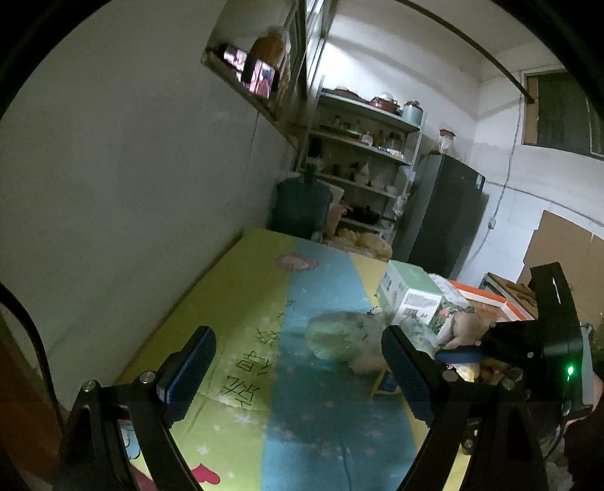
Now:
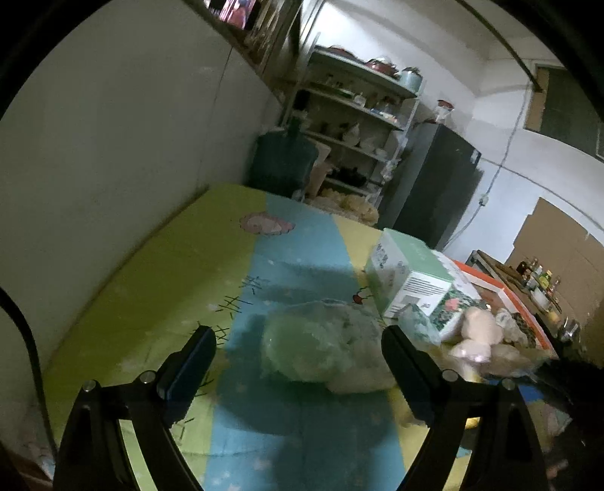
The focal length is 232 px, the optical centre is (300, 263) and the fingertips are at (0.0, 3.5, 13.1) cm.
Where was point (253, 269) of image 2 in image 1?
[291, 295]
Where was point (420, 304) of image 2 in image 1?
[419, 315]
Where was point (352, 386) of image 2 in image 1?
[367, 366]
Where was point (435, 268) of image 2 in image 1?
[429, 286]
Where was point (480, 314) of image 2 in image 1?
[466, 316]
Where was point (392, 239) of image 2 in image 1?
[394, 267]
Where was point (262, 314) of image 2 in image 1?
[302, 324]
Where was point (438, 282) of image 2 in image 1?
[431, 296]
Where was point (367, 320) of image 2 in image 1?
[377, 324]
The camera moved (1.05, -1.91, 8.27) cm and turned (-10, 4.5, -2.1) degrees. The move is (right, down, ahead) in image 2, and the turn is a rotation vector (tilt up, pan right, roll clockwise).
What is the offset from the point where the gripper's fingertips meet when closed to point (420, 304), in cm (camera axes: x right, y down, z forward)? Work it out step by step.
Match in image 1: (419, 315)
Lens distortion: too large to triangulate
Depth ~ 21.9 cm
Right of the camera ~ 12.7 cm
Down from the camera ~ 4.4 cm
From the fingertips = (right, down, depth) - fingertips = (12.7, 4.4, 21.9) - (0.0, 3.5, 13.1) = (12.7, 0.9, 8.8) cm
Between the fingers? no
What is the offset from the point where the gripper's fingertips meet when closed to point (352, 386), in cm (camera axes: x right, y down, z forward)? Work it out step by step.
Match in image 1: (367, 366)
Lens distortion: large, but it mostly cancels out here
Without the rotation = (367, 366) rotated by (10, -4.5, 2.1) degrees = (342, 321)
Disparity in y = 321 - 386 = -65 px
Pixels from centre = 321 - 263 = 58 px
Depth = (focal length * move down - pixels from centre * move ahead) / disparity = (232 * (-1.91) - 58 * 8.27) / (-65) = (-443.12 - 479.66) / (-65) = -922.78 / (-65) = 14.2 cm
Right of the camera ~ 3.6 cm
Down from the camera ~ 8.5 cm
From the fingertips = (right, down, depth) - fingertips = (3.6, 8.5, 14.2) - (0.0, 3.5, 13.1) = (3.6, 5.0, 1.1) cm
Between the fingers? no
